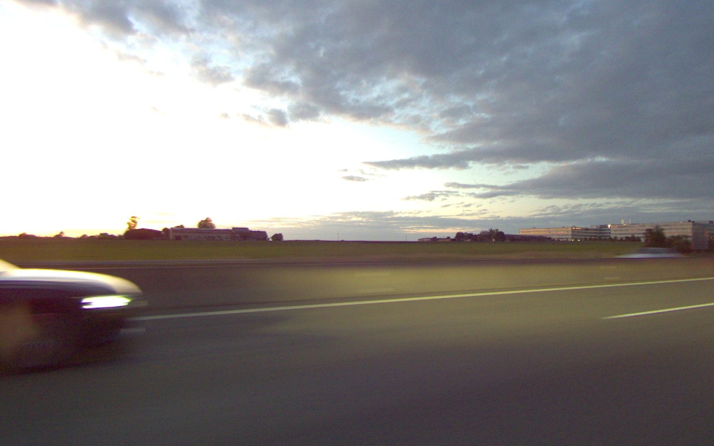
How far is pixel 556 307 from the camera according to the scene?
936 centimetres

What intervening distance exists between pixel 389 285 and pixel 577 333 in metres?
5.02

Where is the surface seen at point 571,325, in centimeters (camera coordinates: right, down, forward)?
(379, 175, 726)

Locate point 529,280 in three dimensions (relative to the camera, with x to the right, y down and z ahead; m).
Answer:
(5.68, 1.82, 13.61)

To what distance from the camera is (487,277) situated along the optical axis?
42.0ft

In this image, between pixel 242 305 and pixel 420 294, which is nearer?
pixel 242 305

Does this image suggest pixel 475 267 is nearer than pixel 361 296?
No

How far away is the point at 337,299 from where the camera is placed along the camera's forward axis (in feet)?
32.7

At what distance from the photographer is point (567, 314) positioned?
8280 mm

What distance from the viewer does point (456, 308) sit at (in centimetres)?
886

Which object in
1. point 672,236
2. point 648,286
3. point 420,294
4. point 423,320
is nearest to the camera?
point 423,320

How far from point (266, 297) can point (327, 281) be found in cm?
159

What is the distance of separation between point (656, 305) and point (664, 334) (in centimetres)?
372

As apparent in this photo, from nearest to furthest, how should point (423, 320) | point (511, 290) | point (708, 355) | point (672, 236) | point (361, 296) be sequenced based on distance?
point (708, 355)
point (423, 320)
point (361, 296)
point (511, 290)
point (672, 236)

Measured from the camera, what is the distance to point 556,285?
45.6 ft

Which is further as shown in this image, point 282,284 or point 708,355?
point 282,284

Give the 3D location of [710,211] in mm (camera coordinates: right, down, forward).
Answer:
(10307, -326, 12010)

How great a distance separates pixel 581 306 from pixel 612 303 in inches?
50.0

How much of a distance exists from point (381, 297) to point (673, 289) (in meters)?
10.4

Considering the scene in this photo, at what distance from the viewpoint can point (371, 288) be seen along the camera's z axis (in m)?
10.7

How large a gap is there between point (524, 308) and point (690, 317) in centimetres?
325

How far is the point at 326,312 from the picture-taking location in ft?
27.1

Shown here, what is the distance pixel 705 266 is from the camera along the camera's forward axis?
19728 mm
